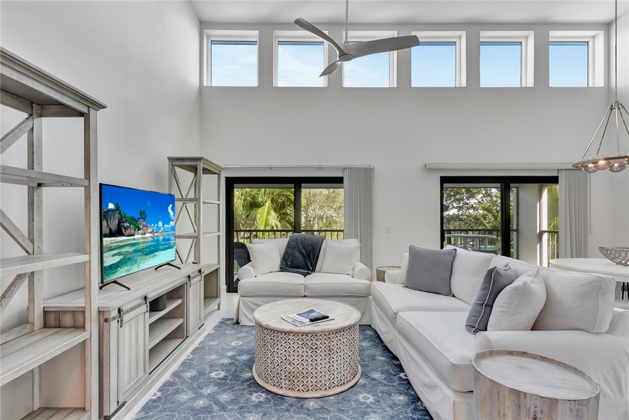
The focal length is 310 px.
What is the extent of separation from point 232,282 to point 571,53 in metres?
6.44

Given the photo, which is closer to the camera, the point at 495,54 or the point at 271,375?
the point at 271,375

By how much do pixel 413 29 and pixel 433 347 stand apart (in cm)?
466

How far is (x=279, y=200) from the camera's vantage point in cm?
481

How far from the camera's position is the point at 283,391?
2051 millimetres

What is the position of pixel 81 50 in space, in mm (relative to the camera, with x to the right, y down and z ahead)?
(-1676, -1144, 2256)

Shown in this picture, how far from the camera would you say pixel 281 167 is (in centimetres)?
468

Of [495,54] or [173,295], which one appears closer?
[173,295]

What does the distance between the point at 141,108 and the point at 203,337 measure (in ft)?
7.56

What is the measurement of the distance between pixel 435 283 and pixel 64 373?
273cm

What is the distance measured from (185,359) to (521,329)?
239 centimetres

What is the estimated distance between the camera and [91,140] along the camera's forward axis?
65.8 inches

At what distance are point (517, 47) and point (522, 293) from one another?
4898mm

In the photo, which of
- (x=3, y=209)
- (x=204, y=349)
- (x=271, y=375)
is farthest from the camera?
(x=204, y=349)

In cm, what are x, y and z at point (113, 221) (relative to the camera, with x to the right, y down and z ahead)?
(-138, 8, 216)

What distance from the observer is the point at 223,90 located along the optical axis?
473cm

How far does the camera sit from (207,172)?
4.26 m

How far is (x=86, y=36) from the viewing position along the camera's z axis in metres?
2.30

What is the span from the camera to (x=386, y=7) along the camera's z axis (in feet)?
14.2

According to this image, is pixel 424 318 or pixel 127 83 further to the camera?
pixel 127 83

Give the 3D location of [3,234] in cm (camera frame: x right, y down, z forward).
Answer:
(-159, 13, 160)

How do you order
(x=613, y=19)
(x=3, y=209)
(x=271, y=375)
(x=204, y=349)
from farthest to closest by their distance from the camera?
(x=613, y=19) > (x=204, y=349) > (x=271, y=375) > (x=3, y=209)

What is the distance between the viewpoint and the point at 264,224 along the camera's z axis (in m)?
4.82
